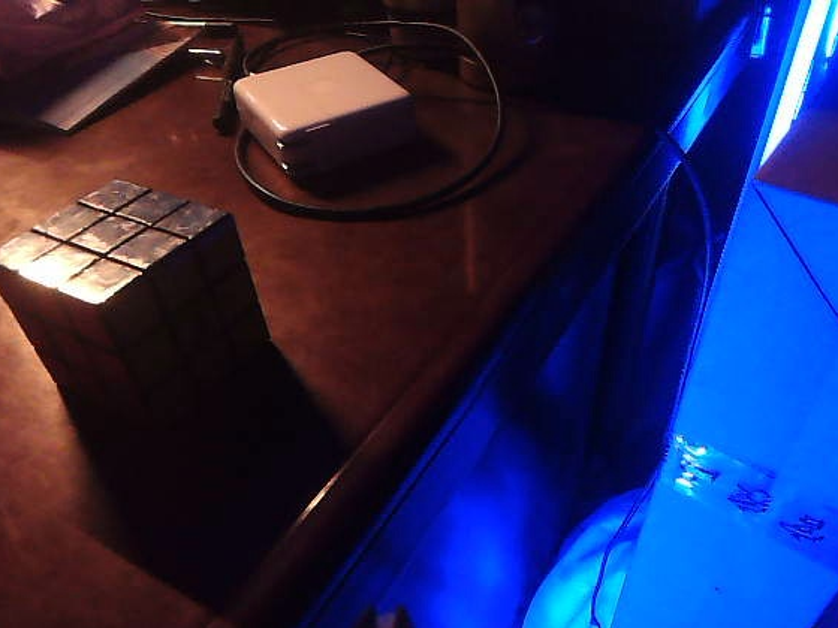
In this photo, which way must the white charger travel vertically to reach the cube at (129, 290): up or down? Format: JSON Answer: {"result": "down"}
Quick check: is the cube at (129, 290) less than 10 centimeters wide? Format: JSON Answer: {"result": true}
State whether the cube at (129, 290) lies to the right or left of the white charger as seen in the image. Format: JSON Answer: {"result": "left"}
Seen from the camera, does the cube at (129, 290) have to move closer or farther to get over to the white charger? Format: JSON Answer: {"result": "farther"}
